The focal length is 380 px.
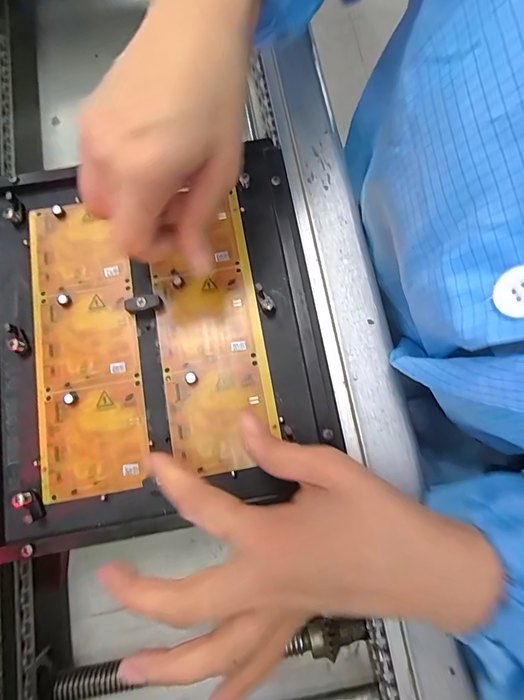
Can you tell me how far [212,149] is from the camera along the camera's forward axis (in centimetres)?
18.8

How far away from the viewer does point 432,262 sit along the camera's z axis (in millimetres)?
183

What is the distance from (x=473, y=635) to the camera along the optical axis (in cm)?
17.6

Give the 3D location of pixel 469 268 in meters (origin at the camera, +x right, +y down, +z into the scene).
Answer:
(0.092, -0.036, 0.167)

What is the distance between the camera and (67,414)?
0.257 m

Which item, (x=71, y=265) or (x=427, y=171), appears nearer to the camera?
(x=427, y=171)

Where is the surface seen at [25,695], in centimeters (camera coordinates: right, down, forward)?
(-15.7, 22.8, 25.0)

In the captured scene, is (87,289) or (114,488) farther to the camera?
(87,289)

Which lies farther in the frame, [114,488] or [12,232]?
[12,232]

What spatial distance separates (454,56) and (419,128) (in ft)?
0.092

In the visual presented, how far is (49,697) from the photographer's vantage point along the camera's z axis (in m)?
0.286

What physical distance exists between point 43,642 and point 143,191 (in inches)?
14.08

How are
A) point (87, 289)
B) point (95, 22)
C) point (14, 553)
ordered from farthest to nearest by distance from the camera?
point (95, 22)
point (87, 289)
point (14, 553)

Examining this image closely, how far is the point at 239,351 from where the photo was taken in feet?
0.882

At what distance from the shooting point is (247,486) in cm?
24.5

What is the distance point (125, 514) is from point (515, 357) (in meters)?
0.235

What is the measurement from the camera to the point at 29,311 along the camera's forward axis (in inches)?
10.83

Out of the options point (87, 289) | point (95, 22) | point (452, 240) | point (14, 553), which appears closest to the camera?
point (452, 240)

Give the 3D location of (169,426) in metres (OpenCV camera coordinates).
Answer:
(-0.063, 0.052, 0.257)

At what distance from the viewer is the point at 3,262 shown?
0.930 ft

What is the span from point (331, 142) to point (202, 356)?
0.648 ft

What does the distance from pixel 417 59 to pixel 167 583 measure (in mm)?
271
